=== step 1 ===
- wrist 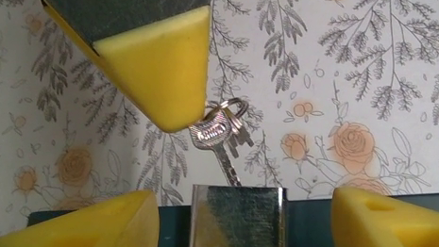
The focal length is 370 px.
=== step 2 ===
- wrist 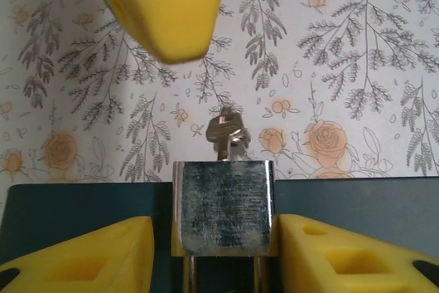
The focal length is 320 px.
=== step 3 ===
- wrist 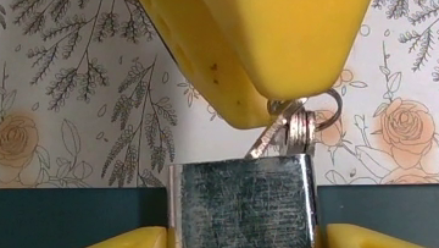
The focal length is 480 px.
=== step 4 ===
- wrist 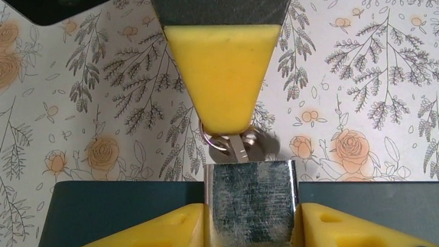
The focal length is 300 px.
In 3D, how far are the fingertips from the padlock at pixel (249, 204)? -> About 0.8 cm.
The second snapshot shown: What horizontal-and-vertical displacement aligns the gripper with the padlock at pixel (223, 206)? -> Right 0.2 cm, up 1.1 cm.
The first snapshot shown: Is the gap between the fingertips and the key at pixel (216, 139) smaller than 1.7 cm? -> No.
